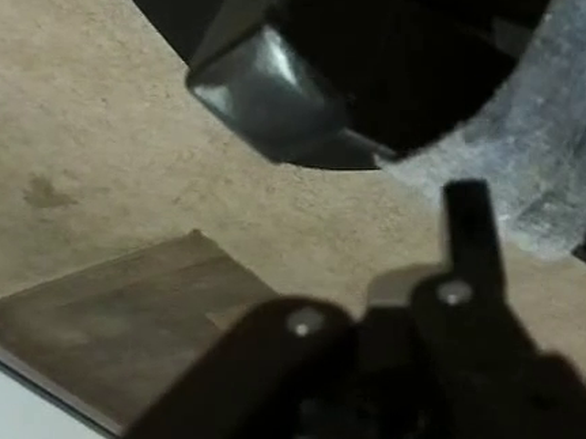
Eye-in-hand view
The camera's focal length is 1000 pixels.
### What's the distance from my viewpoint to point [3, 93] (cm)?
195.1

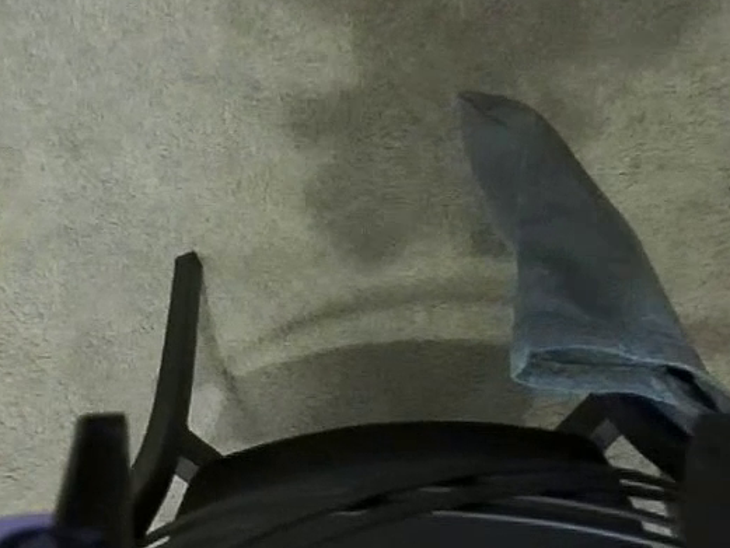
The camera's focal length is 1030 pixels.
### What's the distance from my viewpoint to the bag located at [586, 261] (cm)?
67.1

